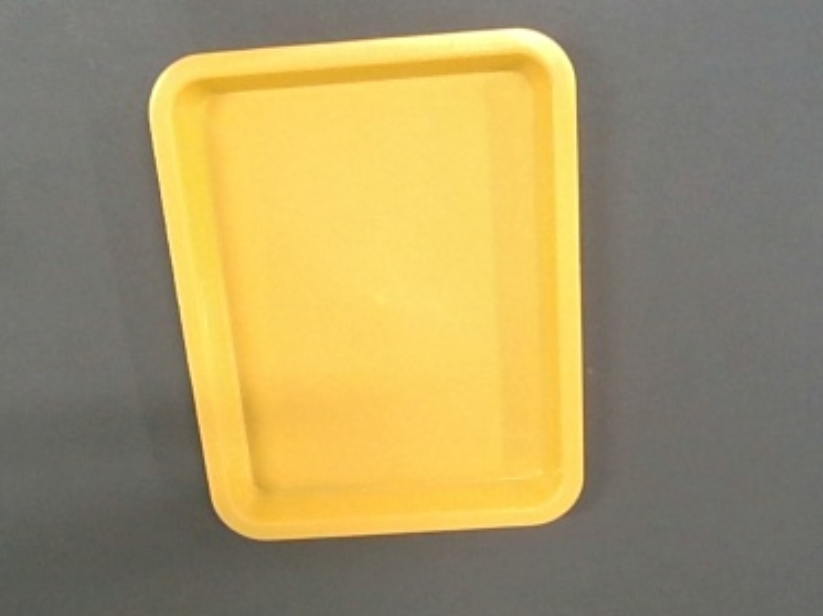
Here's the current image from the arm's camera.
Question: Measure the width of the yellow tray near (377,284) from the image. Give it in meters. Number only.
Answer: 0.266

